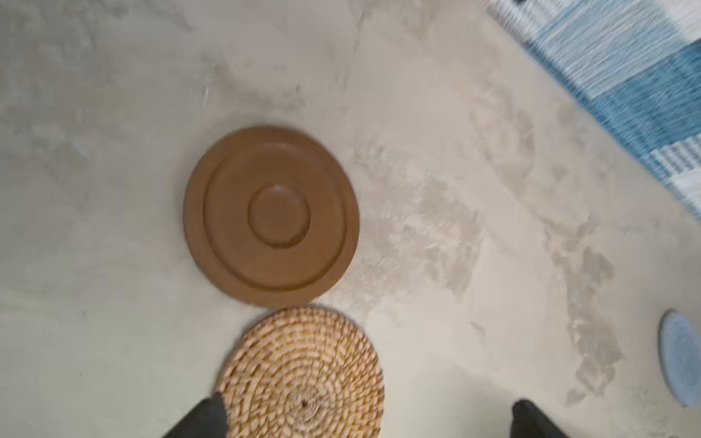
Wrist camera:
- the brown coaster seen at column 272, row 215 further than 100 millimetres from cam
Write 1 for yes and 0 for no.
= 1
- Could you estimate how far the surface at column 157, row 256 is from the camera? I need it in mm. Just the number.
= 196
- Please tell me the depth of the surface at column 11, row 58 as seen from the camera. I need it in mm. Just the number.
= 186
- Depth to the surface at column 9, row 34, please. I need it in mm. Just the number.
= 188
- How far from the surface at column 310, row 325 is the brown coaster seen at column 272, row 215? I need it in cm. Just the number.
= 7.0
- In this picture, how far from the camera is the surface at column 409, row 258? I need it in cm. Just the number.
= 26.6
